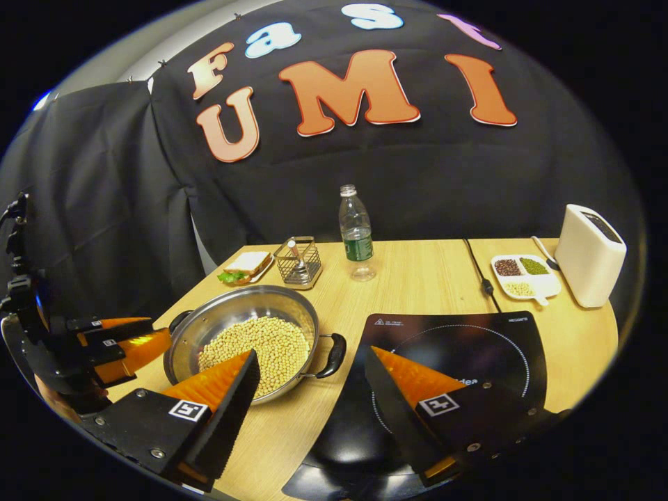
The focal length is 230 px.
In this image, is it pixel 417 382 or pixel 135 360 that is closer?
pixel 417 382

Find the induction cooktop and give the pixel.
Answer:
(473, 348)

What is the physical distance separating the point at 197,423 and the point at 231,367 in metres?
0.06

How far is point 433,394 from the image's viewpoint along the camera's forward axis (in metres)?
0.08

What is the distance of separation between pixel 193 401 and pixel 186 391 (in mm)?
11

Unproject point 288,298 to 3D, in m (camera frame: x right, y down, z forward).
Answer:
(-0.076, 0.092, 0.375)

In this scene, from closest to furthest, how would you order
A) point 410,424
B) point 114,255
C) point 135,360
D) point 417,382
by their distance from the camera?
point 410,424 → point 417,382 → point 135,360 → point 114,255

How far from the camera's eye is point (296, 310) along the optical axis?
0.37m

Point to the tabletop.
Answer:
(417, 278)

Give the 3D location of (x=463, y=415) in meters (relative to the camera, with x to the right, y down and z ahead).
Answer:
(0.054, 0.067, 0.053)

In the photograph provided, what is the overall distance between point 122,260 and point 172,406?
981 millimetres

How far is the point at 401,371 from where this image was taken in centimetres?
10.6

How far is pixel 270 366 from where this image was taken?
0.30 meters

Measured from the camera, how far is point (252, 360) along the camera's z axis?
0.12 metres

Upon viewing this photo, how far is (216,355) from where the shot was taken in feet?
1.06

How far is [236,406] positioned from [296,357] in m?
0.25

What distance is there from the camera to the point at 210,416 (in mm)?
57

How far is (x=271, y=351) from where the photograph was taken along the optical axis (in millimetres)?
325

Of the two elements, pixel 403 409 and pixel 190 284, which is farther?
pixel 190 284
